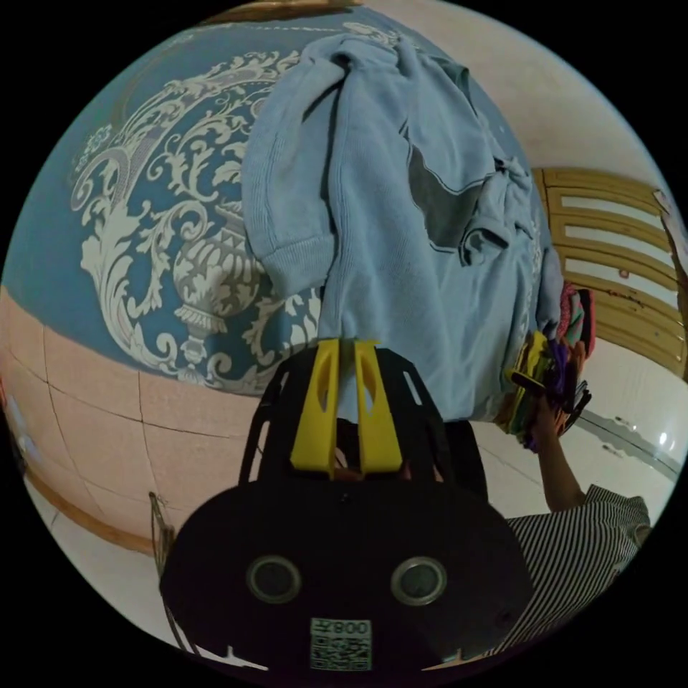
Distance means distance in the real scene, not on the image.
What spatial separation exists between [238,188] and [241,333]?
0.361ft

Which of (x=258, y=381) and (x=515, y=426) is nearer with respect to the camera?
(x=258, y=381)

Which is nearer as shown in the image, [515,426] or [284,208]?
[284,208]

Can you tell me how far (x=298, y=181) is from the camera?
114mm

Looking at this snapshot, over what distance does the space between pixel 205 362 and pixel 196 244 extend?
86 millimetres

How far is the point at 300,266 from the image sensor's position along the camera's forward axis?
135 millimetres

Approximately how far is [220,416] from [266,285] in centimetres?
71.6

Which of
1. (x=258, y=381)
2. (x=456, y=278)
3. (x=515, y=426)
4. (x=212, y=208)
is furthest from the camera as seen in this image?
(x=515, y=426)

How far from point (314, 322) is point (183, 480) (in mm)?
1028

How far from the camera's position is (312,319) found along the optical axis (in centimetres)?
16.5

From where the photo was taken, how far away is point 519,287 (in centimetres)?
36.4

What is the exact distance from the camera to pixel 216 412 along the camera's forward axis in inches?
25.13

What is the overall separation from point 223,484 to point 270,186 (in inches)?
42.78

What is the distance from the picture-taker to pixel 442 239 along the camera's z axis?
0.215 m

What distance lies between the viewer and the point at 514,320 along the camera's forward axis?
397mm

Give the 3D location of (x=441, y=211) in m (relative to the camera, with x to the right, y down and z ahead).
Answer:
(0.120, -0.172, 0.200)

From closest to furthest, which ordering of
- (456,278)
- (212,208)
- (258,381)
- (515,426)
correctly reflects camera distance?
(212,208) → (258,381) → (456,278) → (515,426)

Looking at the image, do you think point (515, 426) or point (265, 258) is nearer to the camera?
point (265, 258)

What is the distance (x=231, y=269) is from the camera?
0.125 meters

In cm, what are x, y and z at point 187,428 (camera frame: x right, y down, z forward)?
(-59.7, 29.9, 58.9)

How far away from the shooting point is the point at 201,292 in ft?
0.384

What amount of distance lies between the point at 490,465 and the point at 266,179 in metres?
1.846

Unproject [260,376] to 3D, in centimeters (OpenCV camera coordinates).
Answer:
(-6.8, 2.2, 15.4)
